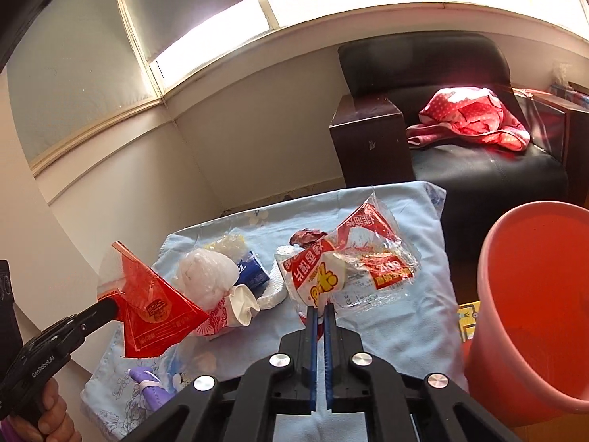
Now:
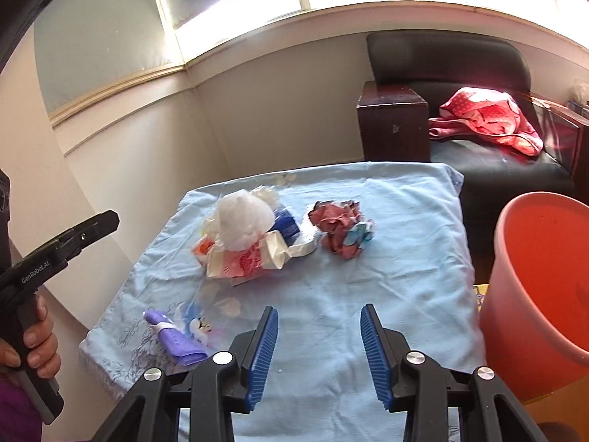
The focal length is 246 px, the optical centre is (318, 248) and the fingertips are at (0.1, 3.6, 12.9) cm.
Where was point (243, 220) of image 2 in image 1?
[202, 283]
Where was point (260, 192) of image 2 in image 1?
[223, 244]
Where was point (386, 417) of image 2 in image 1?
out of view
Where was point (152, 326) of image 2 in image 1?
[136, 384]
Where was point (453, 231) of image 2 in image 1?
[433, 265]
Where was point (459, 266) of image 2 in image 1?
[438, 309]
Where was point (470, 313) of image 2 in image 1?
[450, 364]
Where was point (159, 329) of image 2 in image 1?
[143, 387]
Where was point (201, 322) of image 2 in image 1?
[182, 377]
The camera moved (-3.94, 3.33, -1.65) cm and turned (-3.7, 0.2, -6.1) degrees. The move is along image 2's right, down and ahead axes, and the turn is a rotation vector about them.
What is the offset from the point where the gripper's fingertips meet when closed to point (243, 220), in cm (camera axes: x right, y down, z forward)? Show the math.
In image 1: (202, 283)
Lens distortion: too large to triangulate
Estimated depth ≈ 22.9 cm
Right of the camera ≈ -7.3 cm
Down from the camera ≈ -2.7 cm
From the fingertips = (right, down, depth) - fingertips = (-7.3, -2.7, 22.9) - (0.1, 3.6, 12.9) = (-7.4, -6.3, 10.0) cm
Between the fingers? no
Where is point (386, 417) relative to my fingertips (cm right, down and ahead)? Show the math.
In image 1: out of view, so can't triangulate
Estimated depth ≈ 13.8 cm
Right of the camera ≈ 4.8 cm
Down from the camera ≈ 11.9 cm
From the fingertips = (right, down, depth) - fingertips = (4.8, 11.9, 13.8) - (0.1, 3.6, 12.9) = (4.7, 8.3, 0.9) cm
Between the fingers? no
